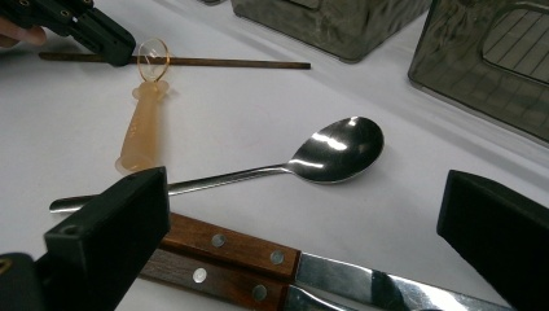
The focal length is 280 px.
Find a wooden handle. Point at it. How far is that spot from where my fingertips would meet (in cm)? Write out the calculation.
Where the fingertips would meet: at (296, 172), depth ≈ 11.2 cm
Wooden handle: at (194, 237), depth ≈ 12.6 cm
Ahead = object depth − fingertip depth = 12.6 − 11.2 = 1.4 cm
Right of the fingertips ≈ -4.5 cm
Down from the fingertips ≈ 3.0 cm
Straight-line distance = √(ahead² + right² + down²) = √(1.4² + (-4.5)² + 3.0²) = 5.6 cm
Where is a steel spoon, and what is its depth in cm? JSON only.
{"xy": [342, 149], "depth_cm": 14.2}
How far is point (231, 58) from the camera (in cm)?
23.3
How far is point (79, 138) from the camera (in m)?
0.192
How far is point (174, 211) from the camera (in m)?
0.148
